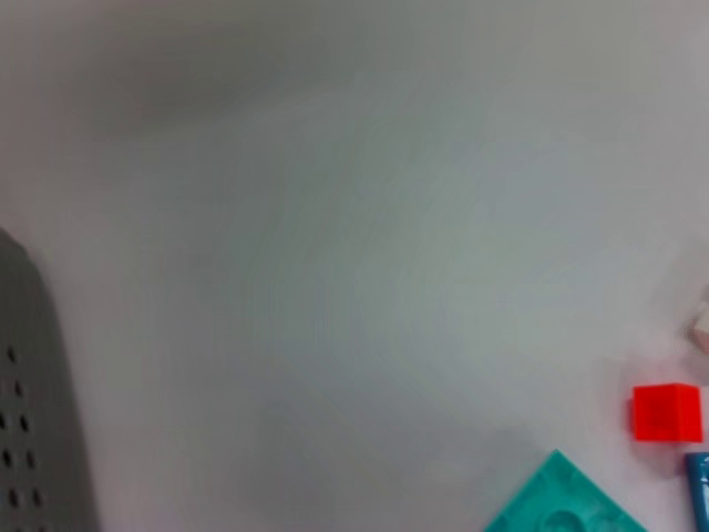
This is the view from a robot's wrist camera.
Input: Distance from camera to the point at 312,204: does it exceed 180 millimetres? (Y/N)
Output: Y
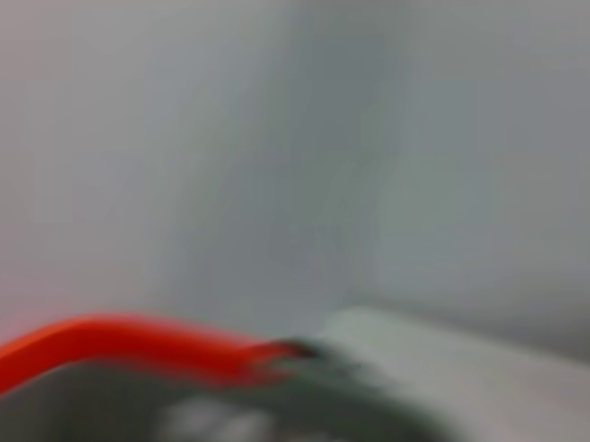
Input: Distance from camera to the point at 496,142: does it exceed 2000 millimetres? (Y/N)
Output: N
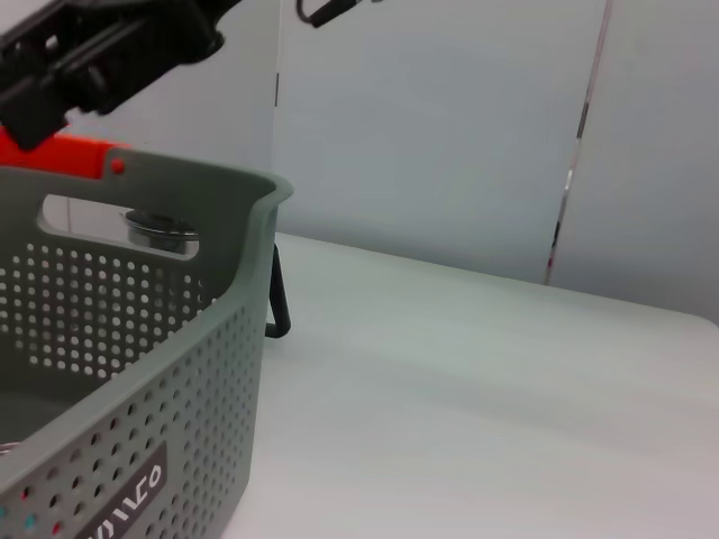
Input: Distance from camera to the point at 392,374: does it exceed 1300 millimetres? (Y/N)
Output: N
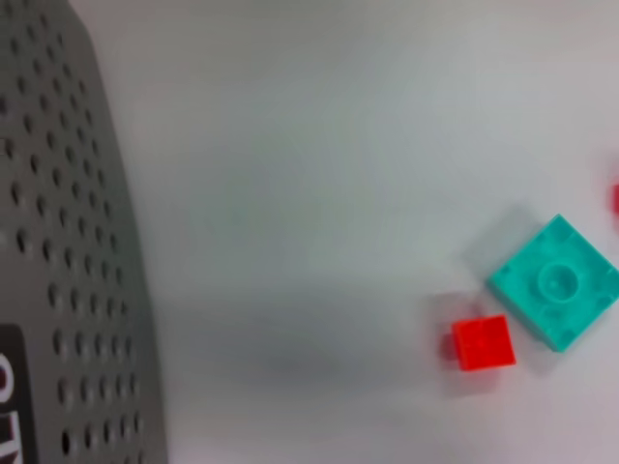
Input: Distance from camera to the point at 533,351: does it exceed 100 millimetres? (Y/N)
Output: Y
